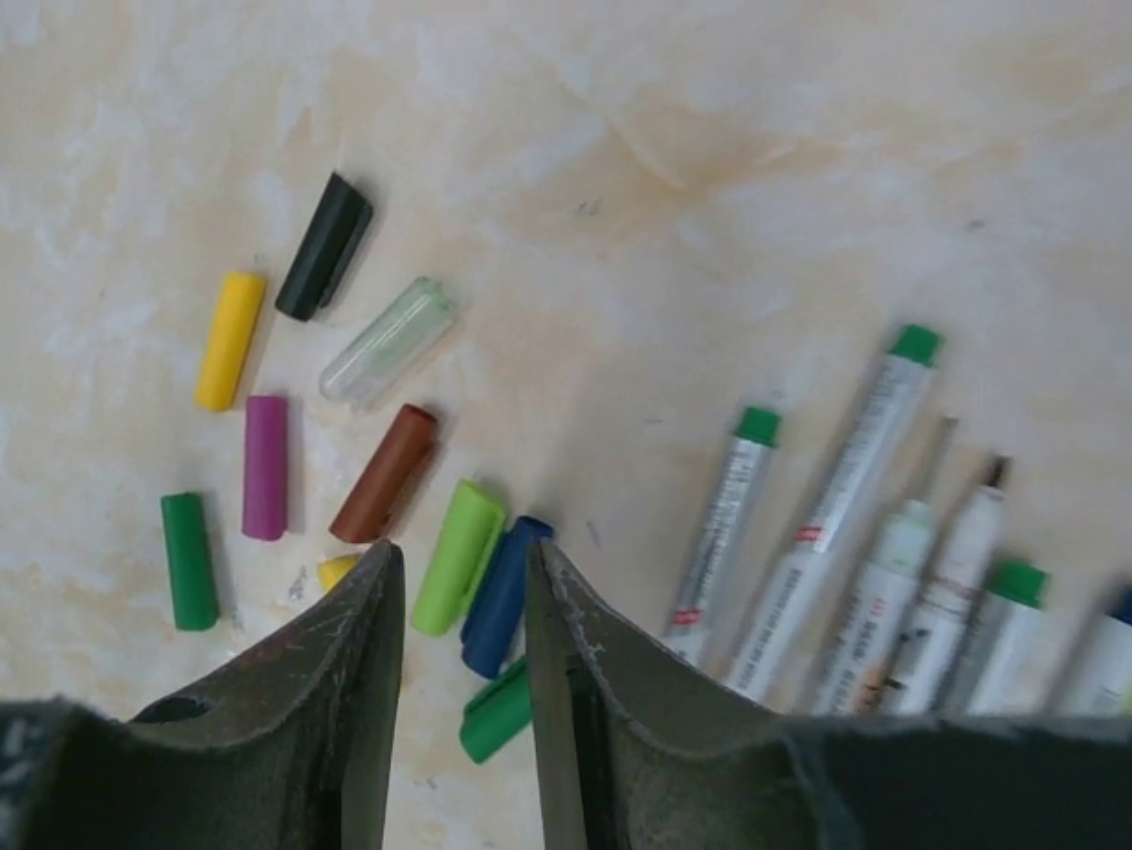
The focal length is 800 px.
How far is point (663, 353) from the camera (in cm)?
19.6
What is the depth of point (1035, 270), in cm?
16.8
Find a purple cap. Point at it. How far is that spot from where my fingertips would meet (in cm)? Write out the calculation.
Where the fingertips would meet: at (465, 555), depth ~ 14.9 cm
Purple cap: at (266, 404), depth ~ 22.9 cm
Ahead = object depth - fingertip depth = 22.9 - 14.9 = 8.0 cm
Right of the fingertips ~ -5.9 cm
Down from the fingertips ~ -3.2 cm
Straight-line distance = sqrt(ahead**2 + right**2 + down**2) = sqrt(8.0**2 + (-5.9)**2 + (-3.2)**2) = 10.4 cm
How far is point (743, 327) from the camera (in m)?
0.189
